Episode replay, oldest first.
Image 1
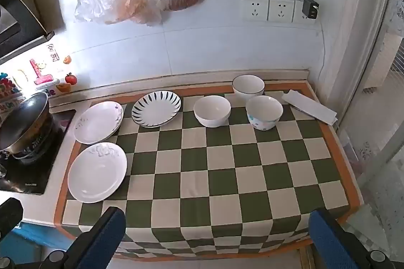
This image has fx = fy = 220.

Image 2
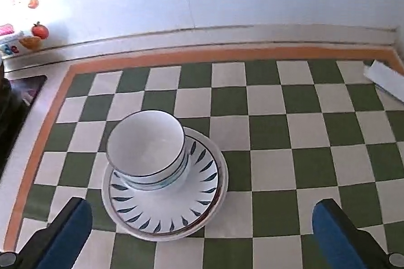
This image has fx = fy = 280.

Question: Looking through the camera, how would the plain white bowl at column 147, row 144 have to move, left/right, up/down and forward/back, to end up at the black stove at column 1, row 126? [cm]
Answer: 44.9 centimetres to the left, 1.9 centimetres up, 20.3 centimetres forward.

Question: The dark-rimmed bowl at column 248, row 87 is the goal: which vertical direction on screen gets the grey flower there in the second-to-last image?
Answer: Up.

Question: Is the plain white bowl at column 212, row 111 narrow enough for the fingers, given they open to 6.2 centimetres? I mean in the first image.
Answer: No.

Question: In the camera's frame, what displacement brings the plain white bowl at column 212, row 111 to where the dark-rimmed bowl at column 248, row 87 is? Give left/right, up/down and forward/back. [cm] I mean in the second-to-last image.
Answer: 13.0 centimetres to the right, 9.4 centimetres up, 5.2 centimetres forward.

